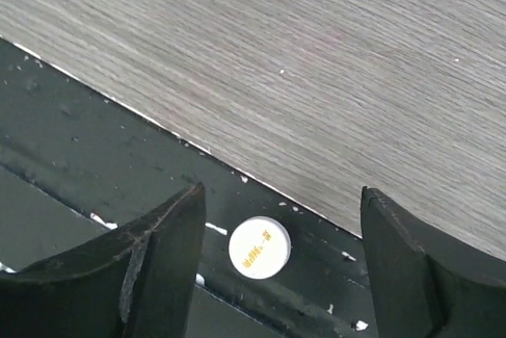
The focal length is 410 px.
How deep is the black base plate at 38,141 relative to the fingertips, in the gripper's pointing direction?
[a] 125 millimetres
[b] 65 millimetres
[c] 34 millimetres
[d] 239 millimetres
[b] 65 millimetres
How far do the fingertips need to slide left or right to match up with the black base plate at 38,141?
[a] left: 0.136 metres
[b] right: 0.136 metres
[a] left: 0.136 metres
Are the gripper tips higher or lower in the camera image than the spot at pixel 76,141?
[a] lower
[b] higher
[a] lower
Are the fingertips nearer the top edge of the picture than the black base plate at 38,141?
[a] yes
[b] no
[b] no
